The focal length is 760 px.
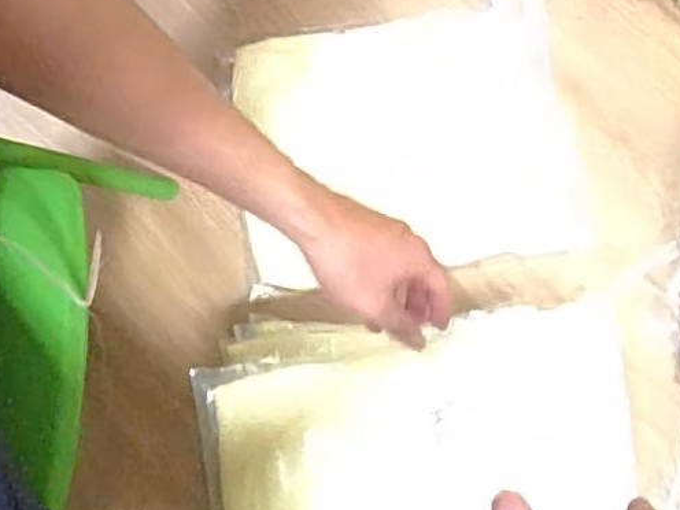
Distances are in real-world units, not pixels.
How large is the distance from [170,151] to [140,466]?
0.382 metres

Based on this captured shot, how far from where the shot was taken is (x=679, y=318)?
702 millimetres

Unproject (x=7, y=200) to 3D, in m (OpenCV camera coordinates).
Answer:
(-0.221, -0.036, 0.494)

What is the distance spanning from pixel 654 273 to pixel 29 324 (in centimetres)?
53.1

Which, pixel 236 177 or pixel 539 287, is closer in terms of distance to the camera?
pixel 236 177

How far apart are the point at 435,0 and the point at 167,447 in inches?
19.63

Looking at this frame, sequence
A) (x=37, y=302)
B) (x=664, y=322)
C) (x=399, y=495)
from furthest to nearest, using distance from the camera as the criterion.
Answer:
(x=664, y=322) > (x=399, y=495) > (x=37, y=302)

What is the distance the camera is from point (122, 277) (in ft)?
2.400

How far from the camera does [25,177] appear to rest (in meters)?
0.497

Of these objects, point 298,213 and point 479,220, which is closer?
point 298,213

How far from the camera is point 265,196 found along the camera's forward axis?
0.440 metres

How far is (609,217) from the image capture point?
0.727m

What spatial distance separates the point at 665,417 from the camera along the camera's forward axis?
0.705 m

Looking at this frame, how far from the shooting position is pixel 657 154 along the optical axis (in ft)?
2.428

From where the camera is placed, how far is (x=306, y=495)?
54.6cm

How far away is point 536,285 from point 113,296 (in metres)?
0.400

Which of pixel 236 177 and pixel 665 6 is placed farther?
pixel 665 6

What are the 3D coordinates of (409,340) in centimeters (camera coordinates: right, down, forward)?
(4.8, 6.0, 54.5)

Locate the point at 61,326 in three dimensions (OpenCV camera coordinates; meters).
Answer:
(-0.185, 0.047, 0.499)

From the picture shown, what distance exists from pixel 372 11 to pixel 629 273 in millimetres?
346

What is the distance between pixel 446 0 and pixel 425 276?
350mm

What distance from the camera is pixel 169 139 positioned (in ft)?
1.338

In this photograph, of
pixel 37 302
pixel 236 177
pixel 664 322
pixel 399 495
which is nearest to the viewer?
pixel 236 177
